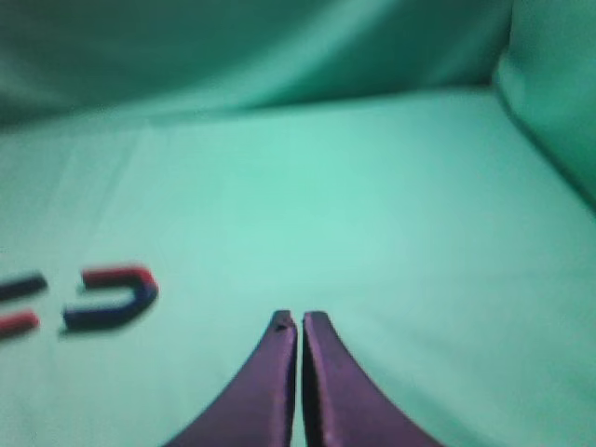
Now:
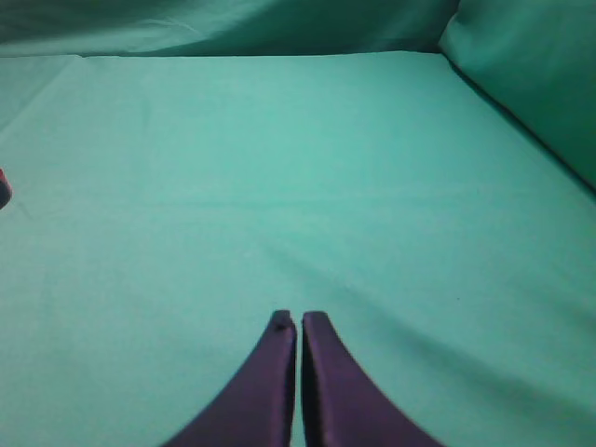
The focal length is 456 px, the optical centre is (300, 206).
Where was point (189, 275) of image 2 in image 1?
hidden
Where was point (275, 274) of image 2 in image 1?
hidden
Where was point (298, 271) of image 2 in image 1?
hidden
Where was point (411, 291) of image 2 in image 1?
[480, 431]
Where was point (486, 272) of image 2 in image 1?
[549, 407]
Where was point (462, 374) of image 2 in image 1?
out of view
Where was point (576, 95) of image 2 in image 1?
out of view
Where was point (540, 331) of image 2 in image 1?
out of view
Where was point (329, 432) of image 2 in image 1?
on the gripper
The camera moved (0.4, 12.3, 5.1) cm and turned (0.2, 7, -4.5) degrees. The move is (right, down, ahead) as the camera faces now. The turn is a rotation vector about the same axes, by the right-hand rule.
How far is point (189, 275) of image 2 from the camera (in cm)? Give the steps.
Same point in image 1: hidden, so can't triangulate
Depth: about 32.5 cm
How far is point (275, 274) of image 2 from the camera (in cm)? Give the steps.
Same point in image 1: hidden, so can't triangulate
Depth: about 32.5 cm
